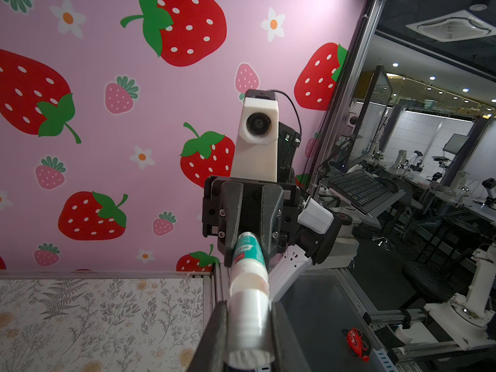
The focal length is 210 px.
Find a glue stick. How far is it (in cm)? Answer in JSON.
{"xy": [250, 352], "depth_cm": 6.5}
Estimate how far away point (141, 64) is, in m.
0.501
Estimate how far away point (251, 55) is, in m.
0.541
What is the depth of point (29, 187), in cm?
56.4
